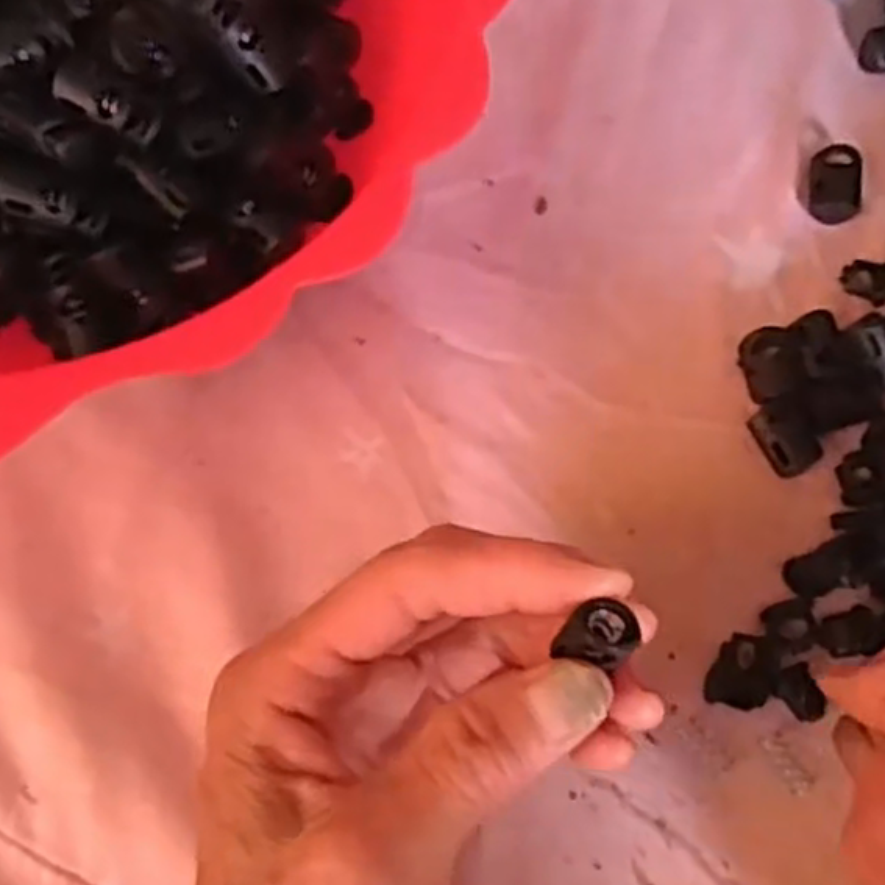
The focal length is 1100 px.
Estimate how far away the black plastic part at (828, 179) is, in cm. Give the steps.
Opposite edges: (833, 142), (833, 227)
Real size ~ 2.4 cm
Size in the image = 227 - 142 = 85 px
Depth = focal length * real size / size in the image = 1100 * 2.4 / 85 = 31.1 cm
